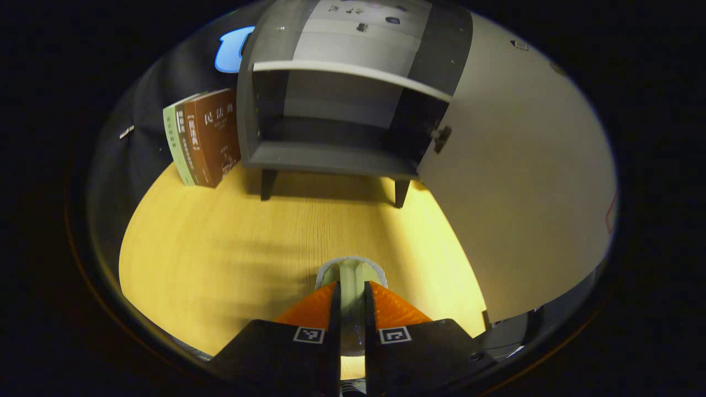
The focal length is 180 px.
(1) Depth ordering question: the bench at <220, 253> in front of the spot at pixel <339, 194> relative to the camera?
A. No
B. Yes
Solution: B
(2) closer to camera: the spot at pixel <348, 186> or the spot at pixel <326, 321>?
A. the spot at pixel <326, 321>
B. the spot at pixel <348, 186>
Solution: A
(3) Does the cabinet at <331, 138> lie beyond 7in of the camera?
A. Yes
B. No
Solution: A
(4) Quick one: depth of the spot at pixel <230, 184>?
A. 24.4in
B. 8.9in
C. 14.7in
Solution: C
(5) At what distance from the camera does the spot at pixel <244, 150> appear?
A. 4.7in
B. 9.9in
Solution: B
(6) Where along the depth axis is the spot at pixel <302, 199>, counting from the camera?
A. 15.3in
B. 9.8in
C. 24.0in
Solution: A
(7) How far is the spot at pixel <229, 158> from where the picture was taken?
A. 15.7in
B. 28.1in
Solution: A
